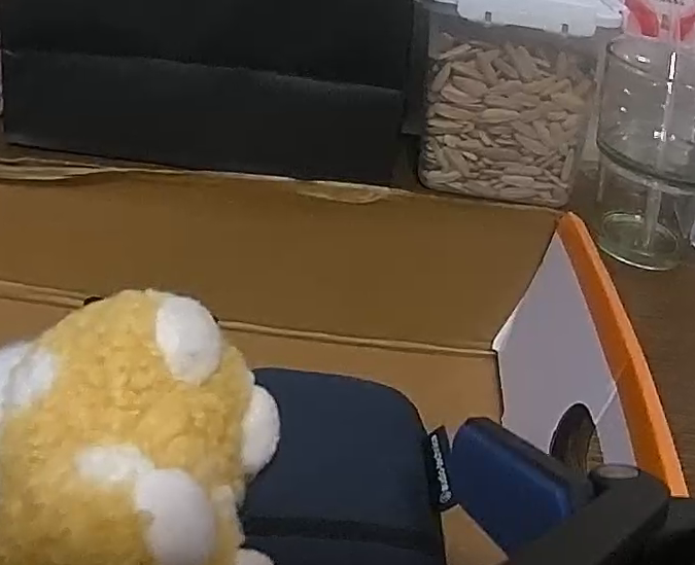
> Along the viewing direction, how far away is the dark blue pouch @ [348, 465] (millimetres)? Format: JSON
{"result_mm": 208}
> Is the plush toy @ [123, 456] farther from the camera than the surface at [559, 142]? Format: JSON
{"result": false}
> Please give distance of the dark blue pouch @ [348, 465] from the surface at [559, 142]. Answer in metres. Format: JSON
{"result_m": 0.28}
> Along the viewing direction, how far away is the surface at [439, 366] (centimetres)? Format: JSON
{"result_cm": 31}
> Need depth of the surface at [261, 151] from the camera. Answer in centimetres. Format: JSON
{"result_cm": 45}
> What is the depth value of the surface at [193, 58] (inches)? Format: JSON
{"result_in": 17}
